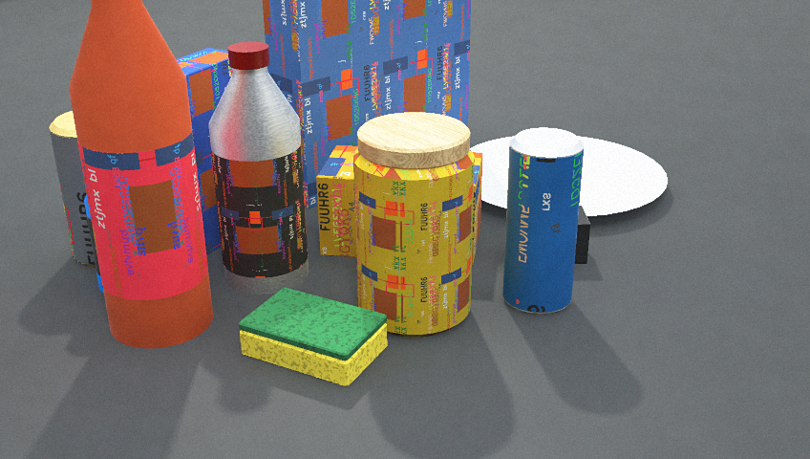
camera to the spot at pixel (448, 316) distance pls
1) 142 centimeters
2) 67 centimeters
Answer: 2
Quick one: depth of the sponge @ (314, 336)?
1) 63 centimeters
2) 41 centimeters
Answer: 1
which is deeper the spot at pixel (355, 416) or the bottle @ (258, 178)
1) the spot at pixel (355, 416)
2) the bottle @ (258, 178)
Answer: 2
How far away does the jar @ (415, 221) sit from the point where this was shot?
1) 100 centimeters
2) 159 centimeters
3) 252 centimeters
4) 63 centimeters
Answer: 4
How far from the sponge @ (314, 336) is the jar @ (415, 221)?
1) 5 centimeters
2) 10 centimeters
Answer: 2
Is the spot at pixel (277, 166) more remote from the camera than the spot at pixel (77, 90)?
1) Yes
2) No
Answer: 1
Next: the can @ (542, 219) or the spot at pixel (780, 76), which is closer to the camera?
1) the can @ (542, 219)
2) the spot at pixel (780, 76)
Answer: 1
If I'm looking through this camera, how far away is the spot at pixel (404, 74)?
1) 19 centimeters
2) 91 centimeters
3) 42 centimeters
4) 9 centimeters
Answer: 2
